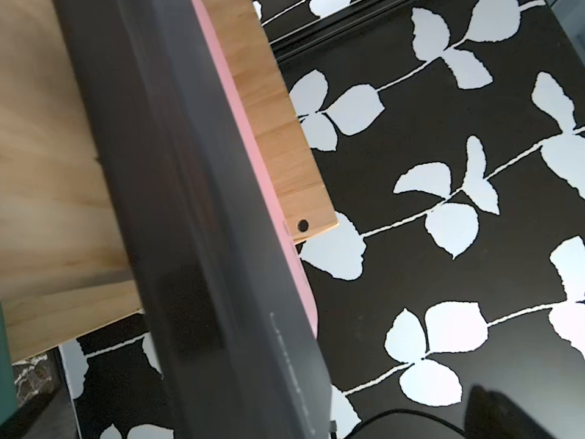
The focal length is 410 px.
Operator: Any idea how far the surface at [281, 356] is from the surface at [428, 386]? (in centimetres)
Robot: It comes to 62.7 centimetres.
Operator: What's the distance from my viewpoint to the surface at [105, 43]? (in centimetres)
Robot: 10.1 centimetres from the camera.
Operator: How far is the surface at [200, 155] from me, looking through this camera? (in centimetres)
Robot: Its depth is about 10.0 centimetres.
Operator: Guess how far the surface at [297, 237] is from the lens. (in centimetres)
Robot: It's 27.8 centimetres away.
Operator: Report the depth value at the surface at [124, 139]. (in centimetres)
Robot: 9.9 centimetres or so.
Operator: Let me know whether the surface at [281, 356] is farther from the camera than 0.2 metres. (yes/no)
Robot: no
